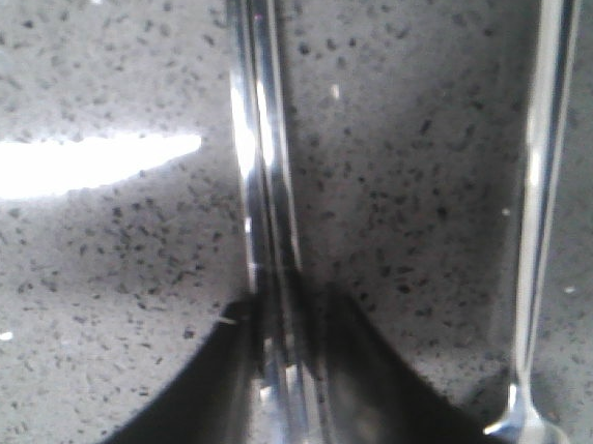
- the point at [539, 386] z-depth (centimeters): 13.8
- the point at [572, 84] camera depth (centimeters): 10.8
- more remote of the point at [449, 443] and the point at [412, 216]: point at [412, 216]
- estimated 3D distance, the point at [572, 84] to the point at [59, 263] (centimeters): 11.8
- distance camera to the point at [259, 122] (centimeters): 10.6
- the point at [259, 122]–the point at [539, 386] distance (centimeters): 10.0
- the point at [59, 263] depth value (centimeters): 11.6
